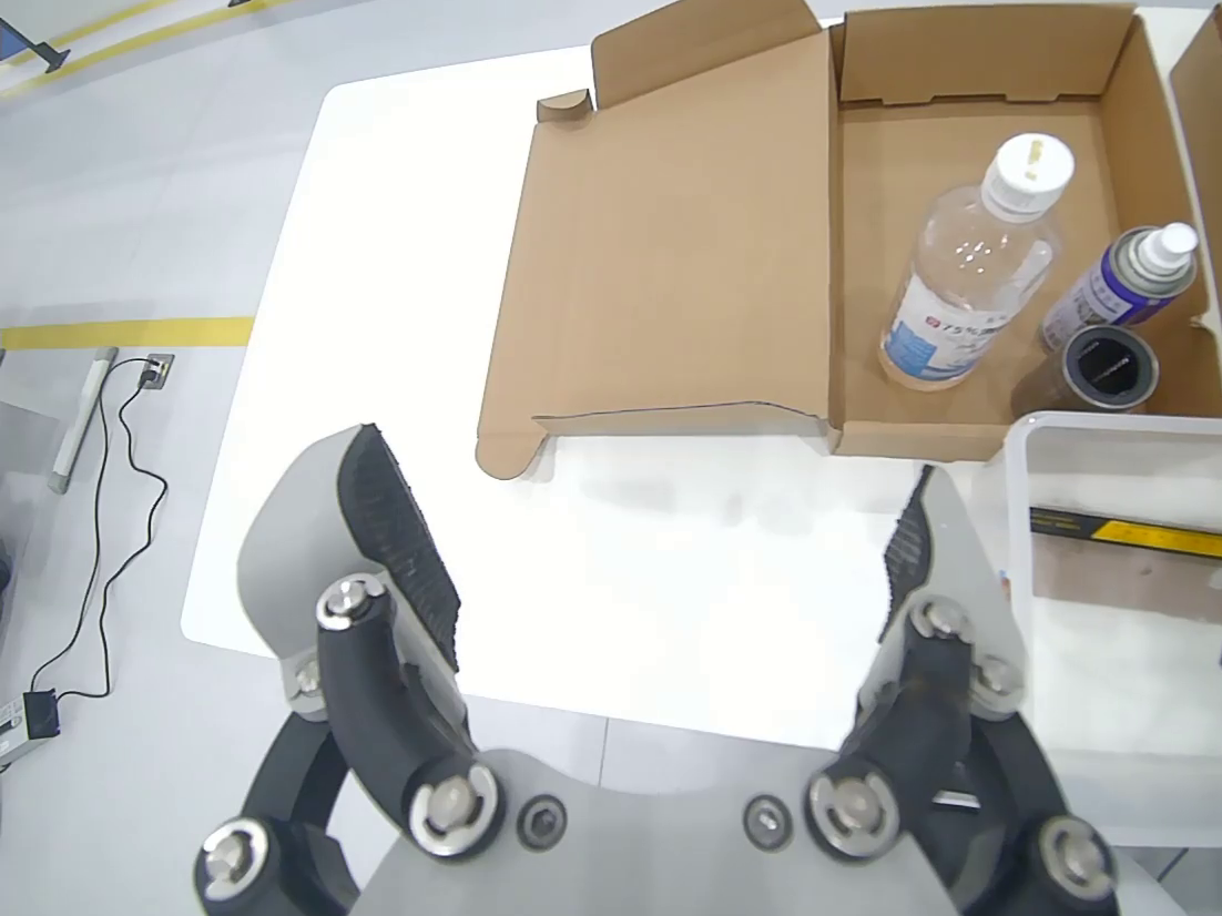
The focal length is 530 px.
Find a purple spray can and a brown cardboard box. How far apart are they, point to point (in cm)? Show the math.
Purple spray can: pixel (1114, 285), depth ≈ 28.0 cm
Brown cardboard box: pixel (976, 59), depth ≈ 38.3 cm
Difference across the image ≈ 20.6 cm
Depth difference = 38.3 - 28.0 = 10.3 cm
Straight-line distance = sqrt(difference across the image^2 + depth difference^2) = sqrt(20.6^2 + 10.3^2) = 23.0 cm
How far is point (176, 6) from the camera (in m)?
2.225
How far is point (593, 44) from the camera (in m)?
0.427
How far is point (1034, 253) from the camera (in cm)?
23.3
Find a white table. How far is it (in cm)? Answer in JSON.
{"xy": [388, 191], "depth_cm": 51.7}
